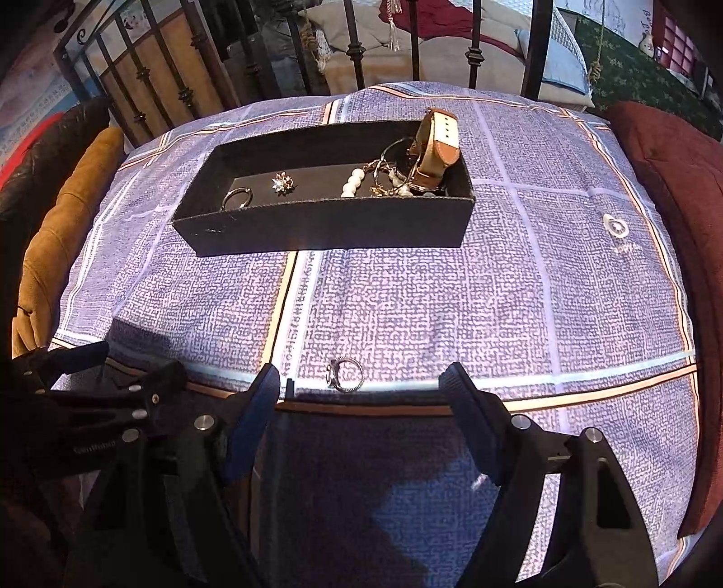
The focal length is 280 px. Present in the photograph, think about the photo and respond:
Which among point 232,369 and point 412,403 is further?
point 232,369

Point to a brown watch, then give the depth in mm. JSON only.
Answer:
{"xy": [436, 149], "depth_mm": 139}

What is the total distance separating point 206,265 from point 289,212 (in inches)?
3.54

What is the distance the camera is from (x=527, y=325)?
139mm

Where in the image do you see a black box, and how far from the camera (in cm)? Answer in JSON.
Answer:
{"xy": [325, 222], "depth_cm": 16.0}

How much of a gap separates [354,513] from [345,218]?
158 millimetres

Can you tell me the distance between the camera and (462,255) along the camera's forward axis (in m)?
0.169

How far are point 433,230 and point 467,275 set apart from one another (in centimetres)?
3.4

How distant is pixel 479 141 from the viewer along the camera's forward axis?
219 mm

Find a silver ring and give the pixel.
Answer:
[345, 373]

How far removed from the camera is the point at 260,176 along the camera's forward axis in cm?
23.0

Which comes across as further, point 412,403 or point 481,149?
point 481,149

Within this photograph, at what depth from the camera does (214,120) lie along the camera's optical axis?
31.2 centimetres

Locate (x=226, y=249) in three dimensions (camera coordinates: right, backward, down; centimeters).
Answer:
(-9.8, -18.5, -3.1)

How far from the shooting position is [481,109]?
0.242 metres

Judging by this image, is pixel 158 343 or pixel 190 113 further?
pixel 190 113

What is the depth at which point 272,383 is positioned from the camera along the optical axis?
105mm

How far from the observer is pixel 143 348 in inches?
6.20

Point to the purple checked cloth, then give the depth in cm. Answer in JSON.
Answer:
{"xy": [452, 294], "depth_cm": 15.6}

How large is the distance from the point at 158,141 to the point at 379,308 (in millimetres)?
470

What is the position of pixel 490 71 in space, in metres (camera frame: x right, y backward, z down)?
(0.468, -0.677, -0.793)
